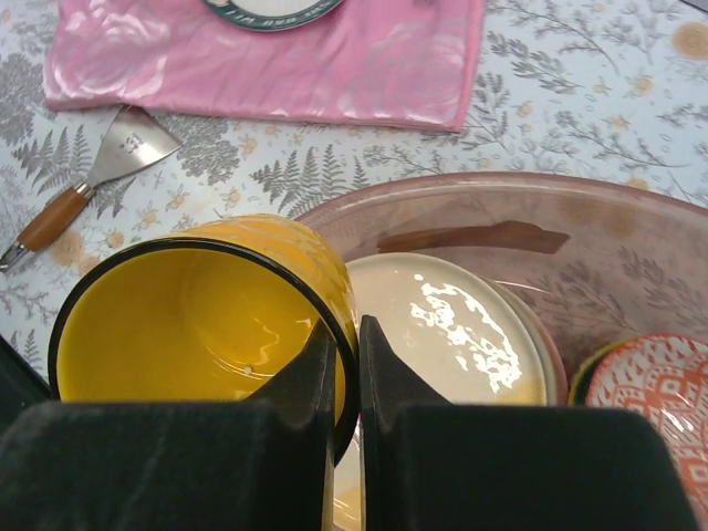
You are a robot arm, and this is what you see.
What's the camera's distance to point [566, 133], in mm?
421 mm
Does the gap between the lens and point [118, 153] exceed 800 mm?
no
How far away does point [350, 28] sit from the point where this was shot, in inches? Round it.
18 in
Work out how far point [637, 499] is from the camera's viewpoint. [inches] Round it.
1 in
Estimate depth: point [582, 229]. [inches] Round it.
11 in
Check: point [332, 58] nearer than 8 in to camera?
no
